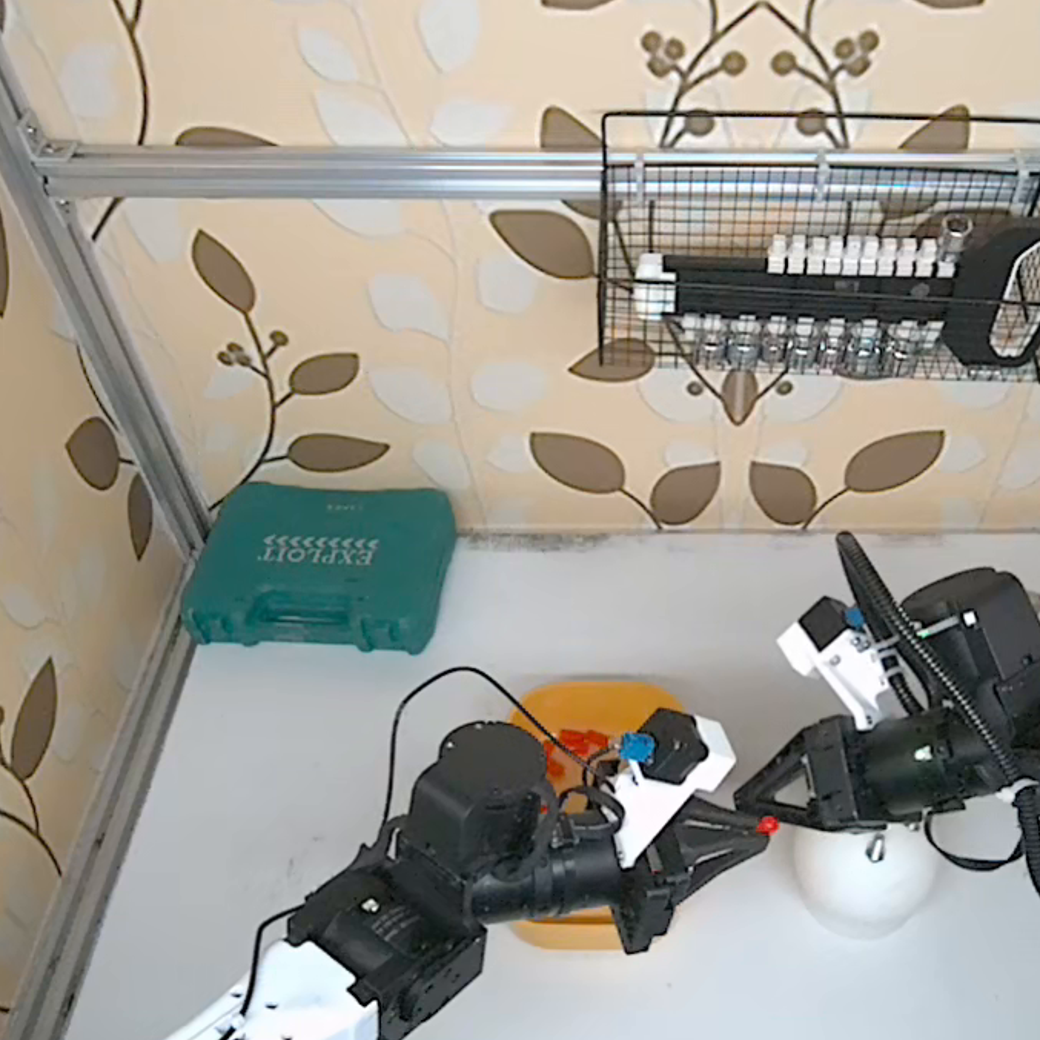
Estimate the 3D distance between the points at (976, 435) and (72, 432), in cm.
87.9
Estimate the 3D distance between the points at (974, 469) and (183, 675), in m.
0.840
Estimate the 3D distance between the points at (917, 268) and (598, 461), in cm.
44.7
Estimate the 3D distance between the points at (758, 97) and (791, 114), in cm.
3.2
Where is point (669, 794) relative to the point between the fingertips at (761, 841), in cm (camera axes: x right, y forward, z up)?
-5.8, -8.9, 4.0
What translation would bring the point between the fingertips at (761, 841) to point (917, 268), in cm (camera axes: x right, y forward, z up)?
12.7, 13.2, 40.3
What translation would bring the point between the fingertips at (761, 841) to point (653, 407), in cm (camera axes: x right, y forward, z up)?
-7.2, 43.6, 36.4
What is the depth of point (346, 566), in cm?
113.4
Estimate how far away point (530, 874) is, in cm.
62.5
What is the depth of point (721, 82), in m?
0.899
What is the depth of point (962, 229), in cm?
81.0
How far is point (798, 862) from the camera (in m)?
0.916
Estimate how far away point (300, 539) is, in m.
1.158
